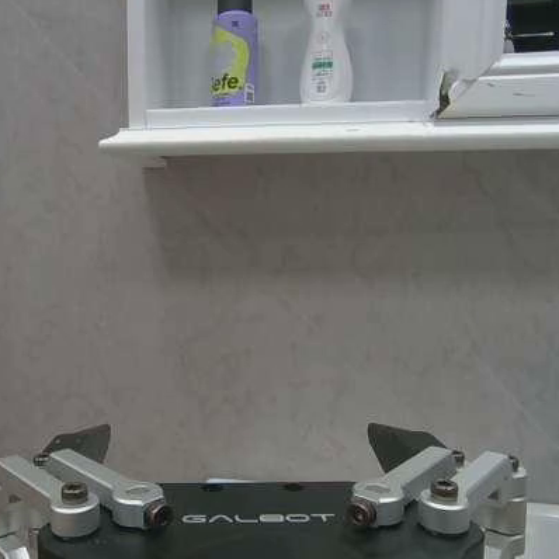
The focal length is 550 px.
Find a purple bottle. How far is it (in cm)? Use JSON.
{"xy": [235, 27], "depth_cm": 52.7}
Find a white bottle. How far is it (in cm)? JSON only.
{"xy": [326, 82], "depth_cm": 49.9}
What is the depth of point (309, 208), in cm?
59.3
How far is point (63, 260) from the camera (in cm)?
65.4
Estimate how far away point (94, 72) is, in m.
0.614
